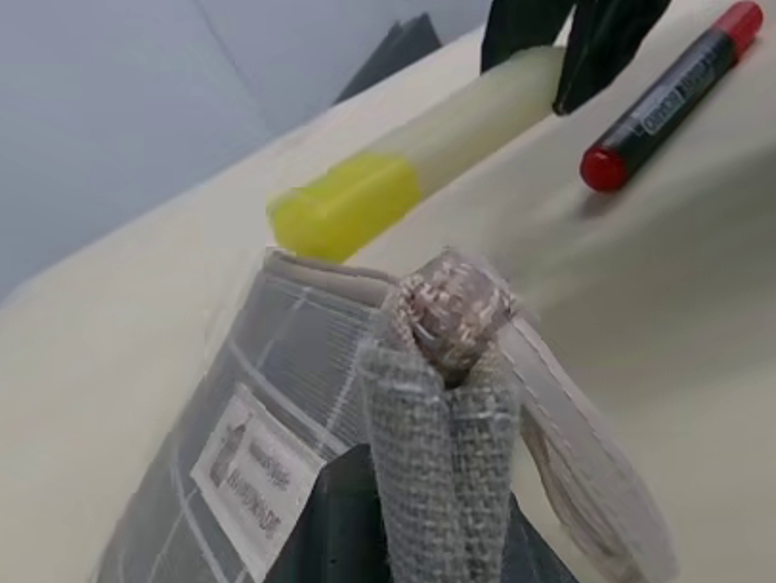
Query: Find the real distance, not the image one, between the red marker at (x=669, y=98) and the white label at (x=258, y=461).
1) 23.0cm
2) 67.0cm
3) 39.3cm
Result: 1
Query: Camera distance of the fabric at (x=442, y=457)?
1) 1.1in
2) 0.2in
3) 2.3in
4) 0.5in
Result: 3
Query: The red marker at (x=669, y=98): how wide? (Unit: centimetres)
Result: 1.9cm
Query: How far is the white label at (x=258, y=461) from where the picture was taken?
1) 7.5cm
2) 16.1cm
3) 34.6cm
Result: 2
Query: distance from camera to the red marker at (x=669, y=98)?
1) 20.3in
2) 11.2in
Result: 2
